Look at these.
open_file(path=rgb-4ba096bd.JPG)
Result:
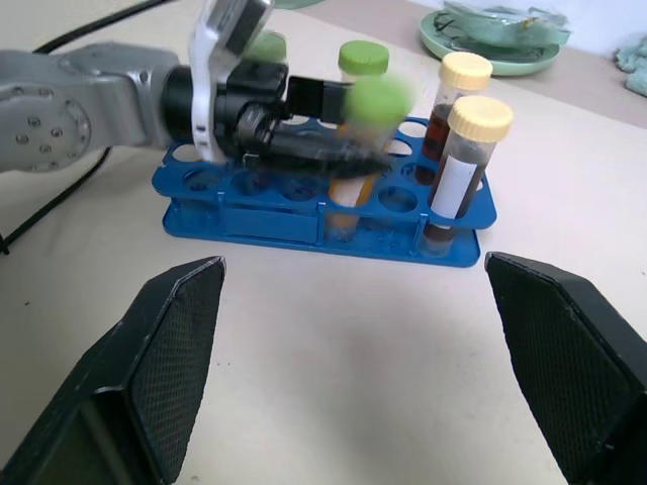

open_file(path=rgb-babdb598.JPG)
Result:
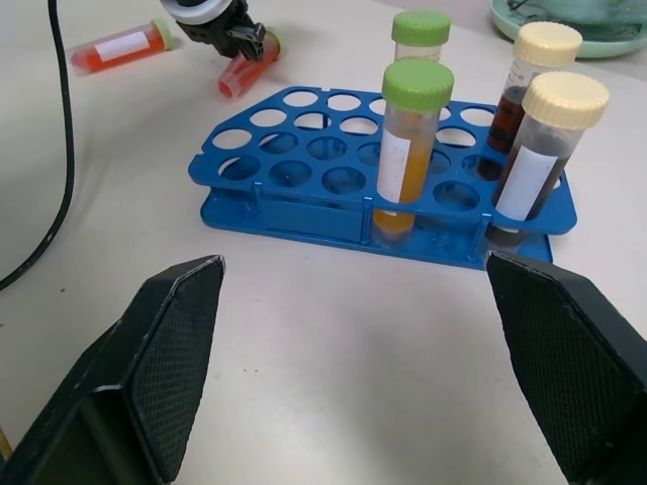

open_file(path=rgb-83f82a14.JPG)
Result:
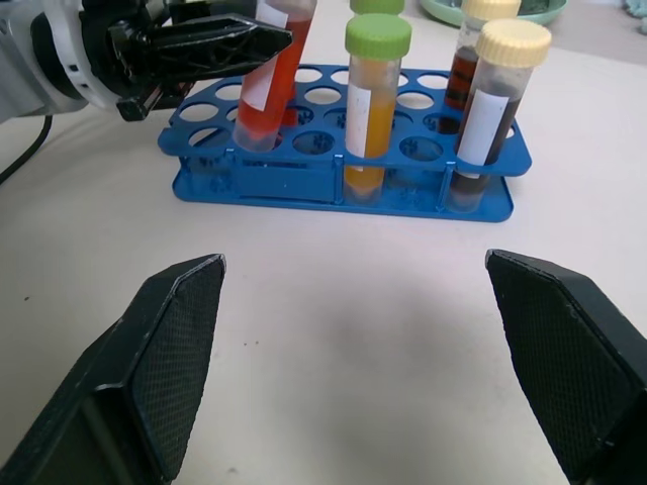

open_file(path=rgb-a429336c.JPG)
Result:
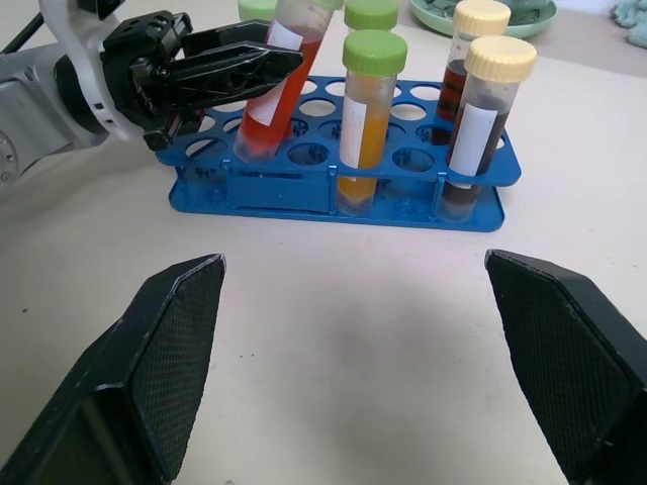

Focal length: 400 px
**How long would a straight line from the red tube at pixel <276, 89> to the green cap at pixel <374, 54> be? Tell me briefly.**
About 2.3 in, straight-line.

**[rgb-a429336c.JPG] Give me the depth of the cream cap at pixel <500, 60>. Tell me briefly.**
7.9 in or so.

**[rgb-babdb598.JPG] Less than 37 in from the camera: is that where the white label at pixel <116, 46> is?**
Yes.

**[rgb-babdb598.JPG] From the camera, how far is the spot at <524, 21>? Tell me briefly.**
19.1 in.

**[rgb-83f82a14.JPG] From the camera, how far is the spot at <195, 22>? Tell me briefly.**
Estimated at 7.5 in.

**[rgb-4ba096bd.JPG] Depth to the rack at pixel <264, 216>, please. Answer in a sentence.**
Its depth is about 10.9 in.

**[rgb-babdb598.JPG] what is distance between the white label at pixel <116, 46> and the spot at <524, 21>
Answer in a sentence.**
It's about 18.9 in.

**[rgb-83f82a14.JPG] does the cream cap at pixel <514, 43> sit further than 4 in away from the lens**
Yes.

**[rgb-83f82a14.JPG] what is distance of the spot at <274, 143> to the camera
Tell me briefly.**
Depth: 10.1 in.

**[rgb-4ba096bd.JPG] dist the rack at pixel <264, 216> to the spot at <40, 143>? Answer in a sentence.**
I get 5.3 in.

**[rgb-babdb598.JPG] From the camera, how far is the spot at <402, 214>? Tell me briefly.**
Maybe 9.5 in.

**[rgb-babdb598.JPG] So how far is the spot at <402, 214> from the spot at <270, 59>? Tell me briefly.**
Estimated: 11.1 in.

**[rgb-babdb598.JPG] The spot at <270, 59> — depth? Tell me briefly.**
17.0 in.

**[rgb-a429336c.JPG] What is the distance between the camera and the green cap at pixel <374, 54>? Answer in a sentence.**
It's about 7.8 in away.

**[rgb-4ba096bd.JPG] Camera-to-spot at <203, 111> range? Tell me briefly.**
Around 8.7 in.

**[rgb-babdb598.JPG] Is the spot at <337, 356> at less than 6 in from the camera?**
No.

